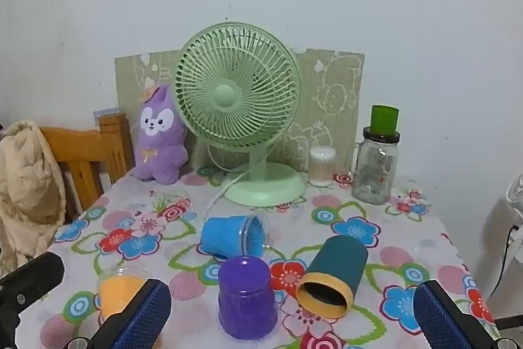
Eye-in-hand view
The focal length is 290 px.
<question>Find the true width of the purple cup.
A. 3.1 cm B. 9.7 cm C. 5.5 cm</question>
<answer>C. 5.5 cm</answer>
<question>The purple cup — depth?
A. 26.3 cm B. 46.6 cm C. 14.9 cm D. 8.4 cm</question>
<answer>A. 26.3 cm</answer>
